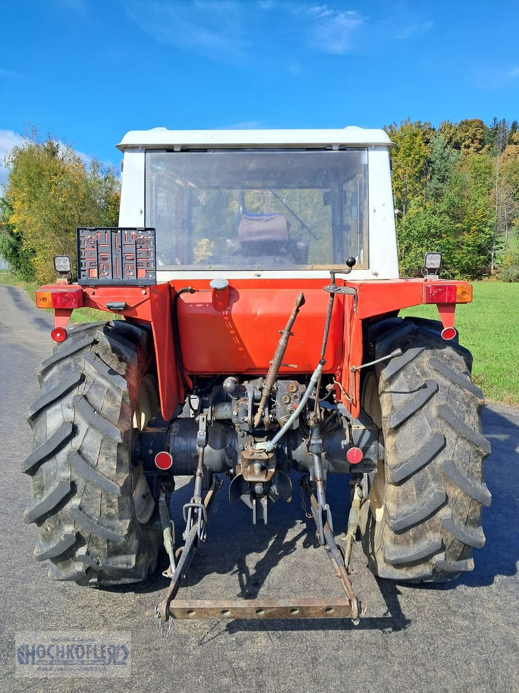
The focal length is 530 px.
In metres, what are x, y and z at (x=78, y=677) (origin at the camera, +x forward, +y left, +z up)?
(2.54, 0.86, -1.57)

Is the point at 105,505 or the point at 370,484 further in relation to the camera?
the point at 370,484

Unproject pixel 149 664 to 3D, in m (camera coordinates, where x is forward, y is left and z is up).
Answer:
(2.59, 0.53, -1.54)

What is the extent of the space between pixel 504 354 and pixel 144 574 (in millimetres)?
9490

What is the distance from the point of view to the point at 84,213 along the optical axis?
92.3 ft

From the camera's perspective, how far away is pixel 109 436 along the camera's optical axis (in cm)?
267

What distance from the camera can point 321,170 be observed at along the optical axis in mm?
3496

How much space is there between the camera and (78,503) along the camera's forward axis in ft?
8.75

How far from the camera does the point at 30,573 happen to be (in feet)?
11.2

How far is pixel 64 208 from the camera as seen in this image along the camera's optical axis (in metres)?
27.8

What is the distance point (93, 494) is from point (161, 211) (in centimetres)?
185

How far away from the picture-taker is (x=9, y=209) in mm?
38594

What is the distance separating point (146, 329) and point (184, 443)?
2.46 feet

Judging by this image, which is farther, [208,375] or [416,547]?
[208,375]

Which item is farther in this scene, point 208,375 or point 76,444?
point 208,375

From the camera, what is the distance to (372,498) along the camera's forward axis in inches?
134

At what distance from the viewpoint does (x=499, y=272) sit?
42.9 meters

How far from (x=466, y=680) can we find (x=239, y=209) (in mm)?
2866

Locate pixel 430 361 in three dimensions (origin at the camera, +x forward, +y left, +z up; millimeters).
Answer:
(2852, -911, -78)

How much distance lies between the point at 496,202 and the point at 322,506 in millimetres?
48692

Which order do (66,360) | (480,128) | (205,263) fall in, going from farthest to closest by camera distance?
(480,128) → (205,263) → (66,360)

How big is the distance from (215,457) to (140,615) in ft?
3.09

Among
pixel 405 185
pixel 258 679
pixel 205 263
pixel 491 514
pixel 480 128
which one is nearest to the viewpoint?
pixel 258 679
